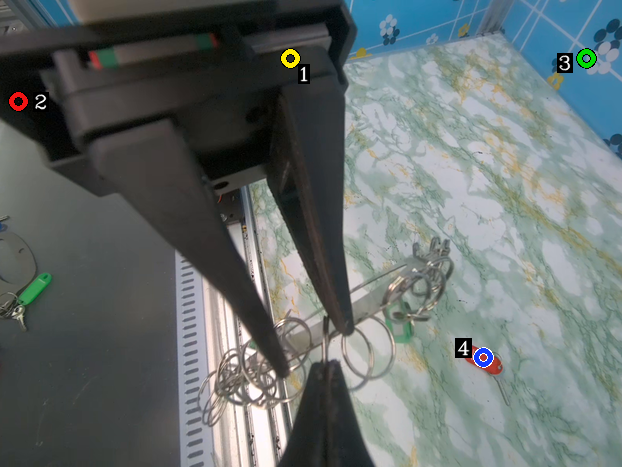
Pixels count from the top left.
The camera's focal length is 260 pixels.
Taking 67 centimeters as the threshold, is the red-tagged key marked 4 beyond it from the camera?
Nope
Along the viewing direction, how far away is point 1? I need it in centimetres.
I'd estimate 8.2 centimeters.
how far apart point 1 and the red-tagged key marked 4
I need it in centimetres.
Close to 42.0 centimeters.
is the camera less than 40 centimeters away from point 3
Nope
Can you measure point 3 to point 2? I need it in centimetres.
Estimated: 86.2 centimeters.
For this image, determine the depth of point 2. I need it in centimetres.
About 7.2 centimeters.
